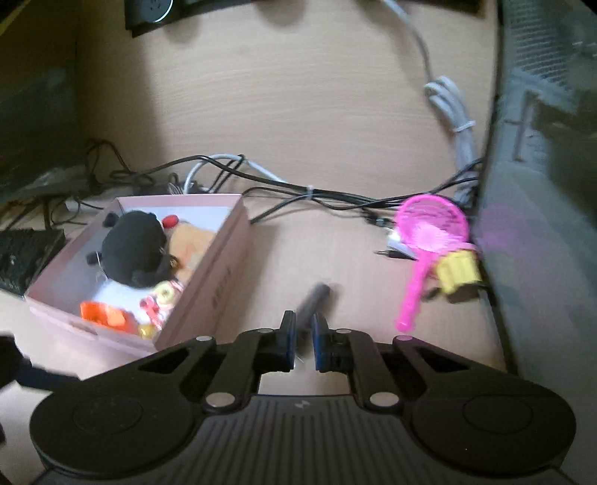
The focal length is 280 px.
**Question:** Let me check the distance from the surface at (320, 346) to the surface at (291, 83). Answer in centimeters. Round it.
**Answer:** 34 centimeters

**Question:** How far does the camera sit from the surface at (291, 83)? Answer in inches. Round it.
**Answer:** 12 inches

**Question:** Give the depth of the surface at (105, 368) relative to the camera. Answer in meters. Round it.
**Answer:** 0.20 meters

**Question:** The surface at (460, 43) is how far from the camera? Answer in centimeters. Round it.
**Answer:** 22 centimeters

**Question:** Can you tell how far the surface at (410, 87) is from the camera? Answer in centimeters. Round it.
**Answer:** 28 centimeters

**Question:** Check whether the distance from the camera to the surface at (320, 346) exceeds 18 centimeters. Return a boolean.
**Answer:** False

